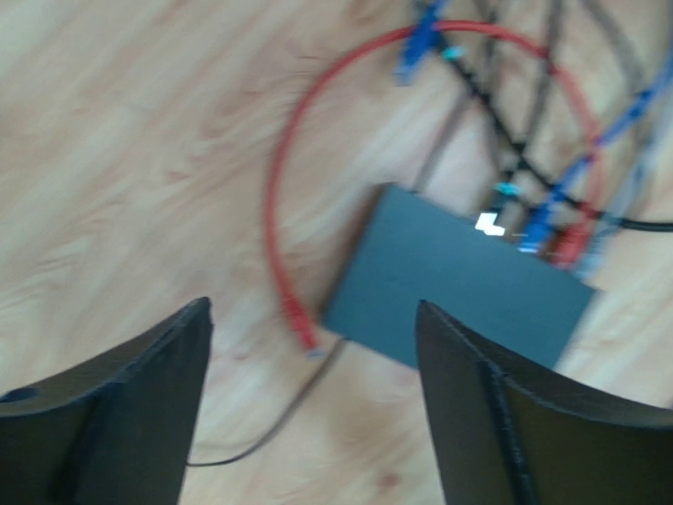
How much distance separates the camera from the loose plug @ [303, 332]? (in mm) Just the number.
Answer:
302
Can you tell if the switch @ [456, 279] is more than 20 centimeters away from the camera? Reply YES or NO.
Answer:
YES
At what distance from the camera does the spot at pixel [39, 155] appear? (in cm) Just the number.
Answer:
27.9
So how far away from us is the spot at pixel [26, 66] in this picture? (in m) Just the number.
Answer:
0.273
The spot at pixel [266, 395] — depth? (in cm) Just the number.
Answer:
31.1
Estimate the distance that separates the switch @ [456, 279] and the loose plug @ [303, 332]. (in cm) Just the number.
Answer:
10.4
